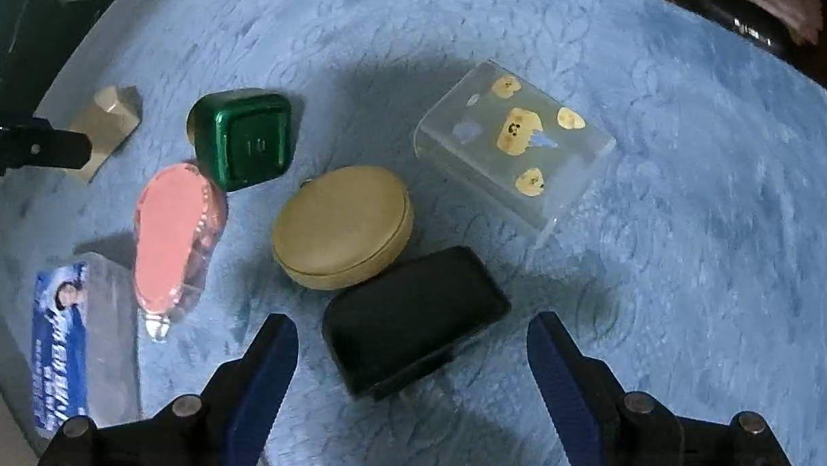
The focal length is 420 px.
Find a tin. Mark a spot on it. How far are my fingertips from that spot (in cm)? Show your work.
Where the fingertips would meet: at (416, 325), depth ≈ 12.9 cm
Tin: at (343, 227), depth ≈ 14.7 cm
Forward = object depth - fingertip depth = 14.7 - 12.9 = 1.8 cm
Right of the fingertips ≈ -2.6 cm
Down from the fingertips ≈ -3.0 cm
Total distance = √(forward² + right² + down²) = √(1.8² + (-2.6)² + (-3.0)²) = 4.4 cm
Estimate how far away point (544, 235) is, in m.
0.14
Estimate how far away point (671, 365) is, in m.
0.13
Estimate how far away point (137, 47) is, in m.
0.24
